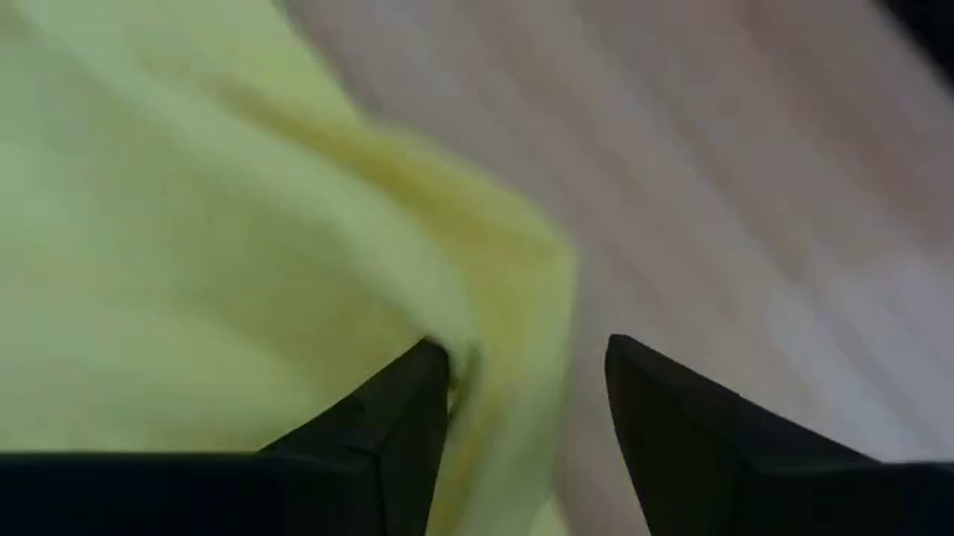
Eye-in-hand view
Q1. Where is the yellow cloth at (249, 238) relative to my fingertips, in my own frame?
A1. left by 3.0 in, up by 0.6 in and forward by 1.4 in

